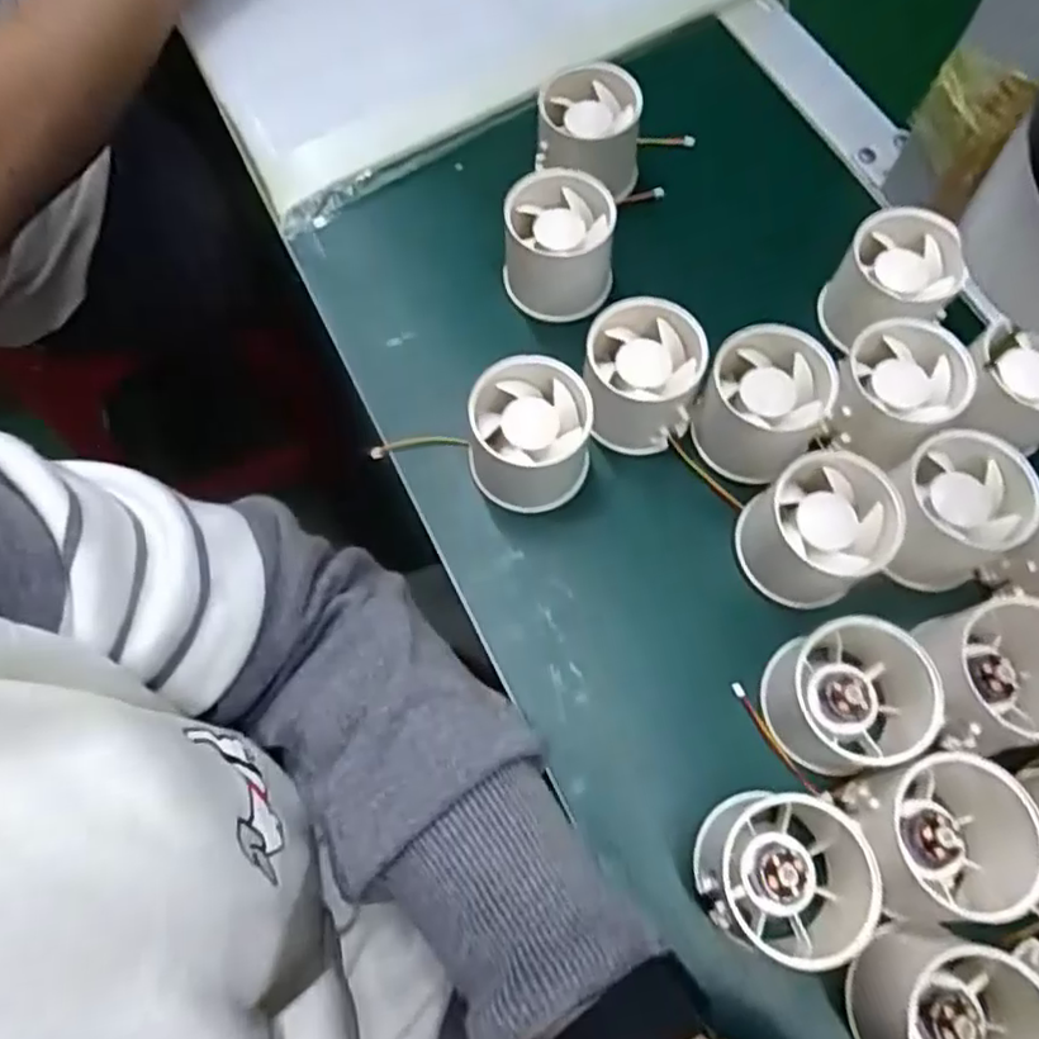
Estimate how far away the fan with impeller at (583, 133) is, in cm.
42.0
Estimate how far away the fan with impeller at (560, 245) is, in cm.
39.5
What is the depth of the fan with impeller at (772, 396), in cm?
35.8
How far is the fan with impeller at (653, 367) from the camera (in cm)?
36.7
